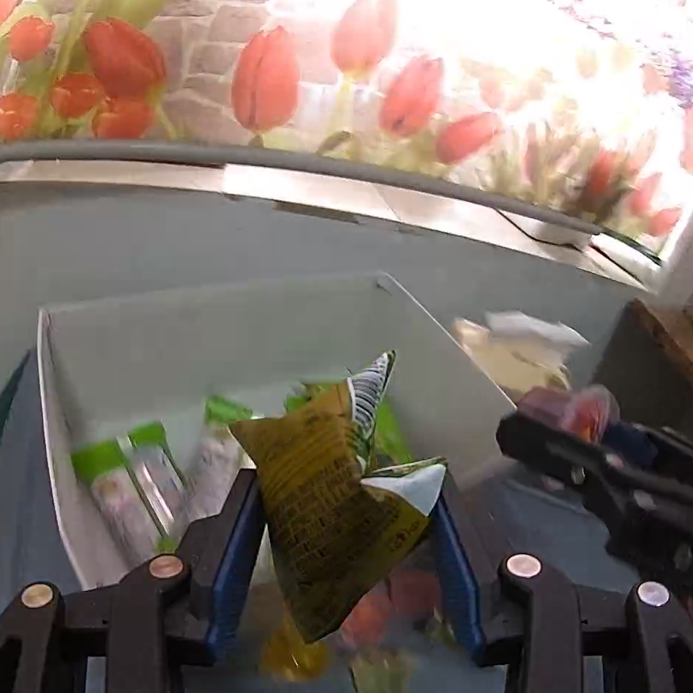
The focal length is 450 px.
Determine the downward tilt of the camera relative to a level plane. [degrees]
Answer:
36
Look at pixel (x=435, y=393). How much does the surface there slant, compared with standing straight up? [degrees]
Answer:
0
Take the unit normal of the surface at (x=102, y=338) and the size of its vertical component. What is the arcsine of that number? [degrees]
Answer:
1
